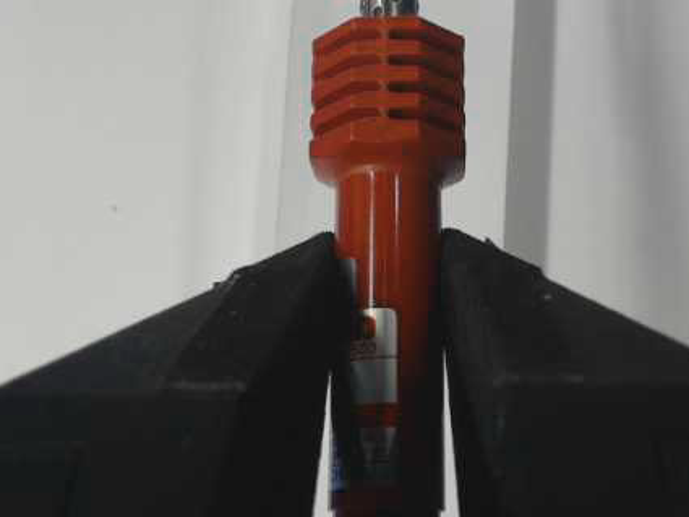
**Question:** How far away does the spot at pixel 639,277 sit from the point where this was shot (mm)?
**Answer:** 270 millimeters

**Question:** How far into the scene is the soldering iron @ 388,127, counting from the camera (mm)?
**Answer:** 151 millimeters

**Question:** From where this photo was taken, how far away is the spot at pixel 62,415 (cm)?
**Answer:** 8.2 centimeters

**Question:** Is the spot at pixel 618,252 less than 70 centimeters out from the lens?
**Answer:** yes

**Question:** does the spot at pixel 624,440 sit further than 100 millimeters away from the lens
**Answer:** no

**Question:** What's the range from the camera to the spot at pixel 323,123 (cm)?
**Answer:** 15.6 centimeters

